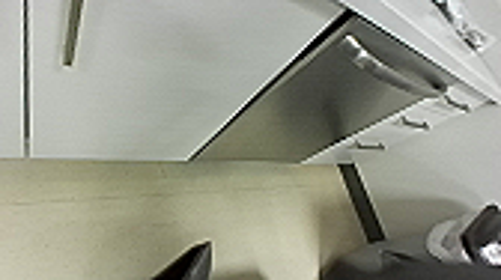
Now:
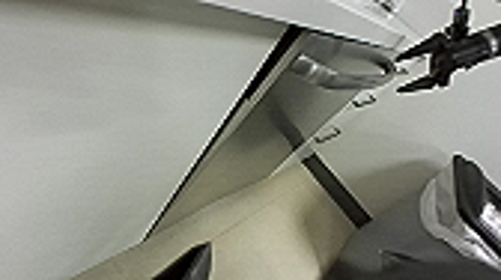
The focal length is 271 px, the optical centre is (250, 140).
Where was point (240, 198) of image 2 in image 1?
[271, 170]
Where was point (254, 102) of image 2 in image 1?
[305, 64]
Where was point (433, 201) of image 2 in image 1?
[446, 230]
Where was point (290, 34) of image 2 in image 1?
[345, 16]
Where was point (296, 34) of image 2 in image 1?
[348, 16]
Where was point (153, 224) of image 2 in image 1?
[197, 151]
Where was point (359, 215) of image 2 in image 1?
[375, 234]
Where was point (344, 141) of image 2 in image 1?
[385, 158]
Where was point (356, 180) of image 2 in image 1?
[385, 200]
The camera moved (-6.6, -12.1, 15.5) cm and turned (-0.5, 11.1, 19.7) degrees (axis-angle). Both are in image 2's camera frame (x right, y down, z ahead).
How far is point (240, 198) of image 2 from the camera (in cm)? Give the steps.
In image 1: (271, 170)
Lens distortion: small
Corrected for the turn = (271, 170) rotated by (0.5, -11.1, -19.7) degrees = (228, 168)
Shift in y = 168 - 198 = -30 px
Pixels from centre = 168 - 140 = 28 px
Depth = (focal length * move down - pixels from centre * move ahead) / shift = (271 * (-12.1) - 28 * 15.5) / (-30) = (-3279.1 - 434) / (-30) = -3713.1 / (-30) = 123.8 cm
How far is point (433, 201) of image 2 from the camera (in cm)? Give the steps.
In image 1: (446, 230)
Lens distortion: small
Corrected for the turn = (446, 230) rotated by (0.5, -11.1, -19.7) degrees = (391, 163)
Shift in x = 391 - 433 = -42 px
Pixels from centre = 391 - 250 = 141 px
Depth = (focal length * move right - pixels from centre * move ahead) / shift = (271 * (-6.6) - 141 * 15.5) / (-42) = (-1788.6 - 2185.5) / (-42) = -3974.1 / (-42) = 94.6 cm
